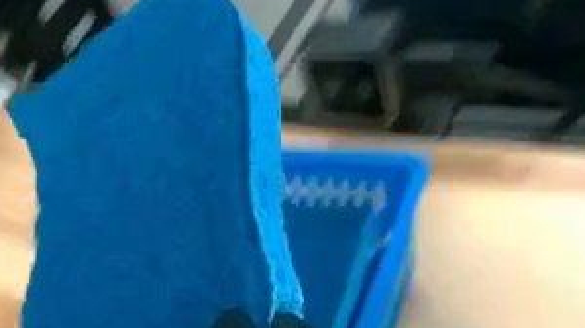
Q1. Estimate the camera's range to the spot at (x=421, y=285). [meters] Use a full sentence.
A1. In this image, the depth of the spot at (x=421, y=285) is roughly 0.267 m.

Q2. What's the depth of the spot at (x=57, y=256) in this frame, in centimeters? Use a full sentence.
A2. The spot at (x=57, y=256) is at a depth of 13.7 cm.

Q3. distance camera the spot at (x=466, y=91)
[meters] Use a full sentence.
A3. Seen from the camera, the spot at (x=466, y=91) lies at a depth of 0.305 m.

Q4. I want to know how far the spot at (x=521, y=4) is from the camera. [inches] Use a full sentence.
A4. In this image, the depth of the spot at (x=521, y=4) is roughly 24.9 in.

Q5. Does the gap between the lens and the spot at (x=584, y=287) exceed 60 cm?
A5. no

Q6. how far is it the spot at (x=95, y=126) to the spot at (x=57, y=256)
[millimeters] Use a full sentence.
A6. The distance of the spot at (x=95, y=126) from the spot at (x=57, y=256) is about 32 mm.

